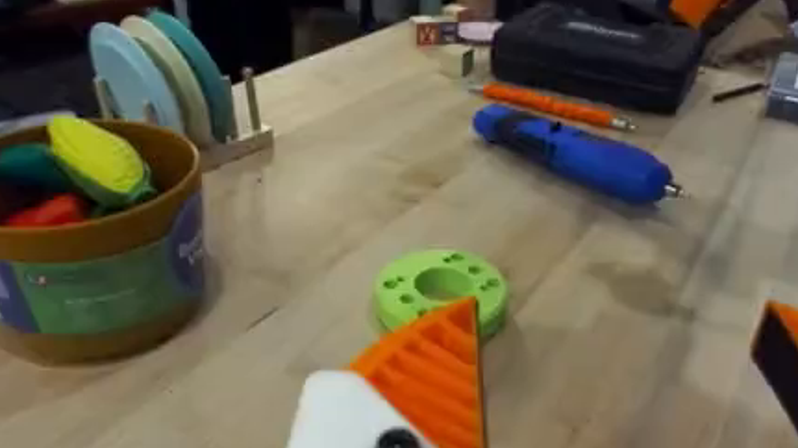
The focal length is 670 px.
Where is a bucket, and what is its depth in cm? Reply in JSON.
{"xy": [80, 265], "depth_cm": 35.1}
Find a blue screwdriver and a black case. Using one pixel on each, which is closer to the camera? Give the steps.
Blue screwdriver: at (576, 152), depth ≈ 59.6 cm
Black case: at (597, 50), depth ≈ 76.9 cm
Depths: 59.6 < 76.9
Closer to the camera: blue screwdriver
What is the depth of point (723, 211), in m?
0.595
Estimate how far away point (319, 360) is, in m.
0.412
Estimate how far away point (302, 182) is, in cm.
59.1
